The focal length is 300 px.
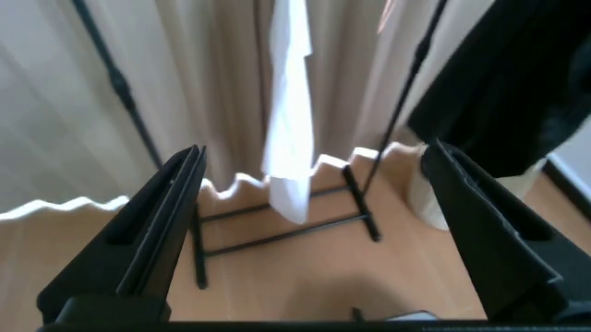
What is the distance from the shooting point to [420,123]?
622mm

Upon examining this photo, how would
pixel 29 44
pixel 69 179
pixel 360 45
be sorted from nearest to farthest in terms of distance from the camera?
1. pixel 29 44
2. pixel 360 45
3. pixel 69 179

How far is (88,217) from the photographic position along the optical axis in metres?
1.351

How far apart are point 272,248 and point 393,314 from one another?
20.79 inches

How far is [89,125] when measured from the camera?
97.7 cm

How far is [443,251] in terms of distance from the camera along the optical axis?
1.276m

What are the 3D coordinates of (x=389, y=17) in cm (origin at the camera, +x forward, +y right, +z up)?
(89.3, 28.3, 42.9)

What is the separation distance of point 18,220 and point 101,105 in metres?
0.881

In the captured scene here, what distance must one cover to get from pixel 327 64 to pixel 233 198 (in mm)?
747

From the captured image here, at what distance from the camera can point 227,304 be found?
1.138 metres

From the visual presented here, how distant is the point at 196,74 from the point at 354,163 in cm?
92.9

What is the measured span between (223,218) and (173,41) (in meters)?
0.787

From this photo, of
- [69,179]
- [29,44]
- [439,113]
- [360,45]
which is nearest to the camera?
[439,113]

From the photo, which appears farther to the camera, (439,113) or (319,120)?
(319,120)

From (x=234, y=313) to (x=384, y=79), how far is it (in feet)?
3.472

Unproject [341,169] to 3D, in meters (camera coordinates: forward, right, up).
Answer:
(1.518, 0.239, -0.029)

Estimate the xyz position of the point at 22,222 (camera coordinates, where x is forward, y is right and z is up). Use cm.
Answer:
(132.7, -120.1, -26.7)

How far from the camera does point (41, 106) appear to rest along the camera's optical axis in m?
0.894

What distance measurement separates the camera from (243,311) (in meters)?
1.125

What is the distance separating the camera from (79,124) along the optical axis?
96.9 cm

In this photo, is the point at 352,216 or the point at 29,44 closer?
the point at 29,44

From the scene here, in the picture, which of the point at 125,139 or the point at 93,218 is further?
the point at 93,218

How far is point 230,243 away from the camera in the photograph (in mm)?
1278
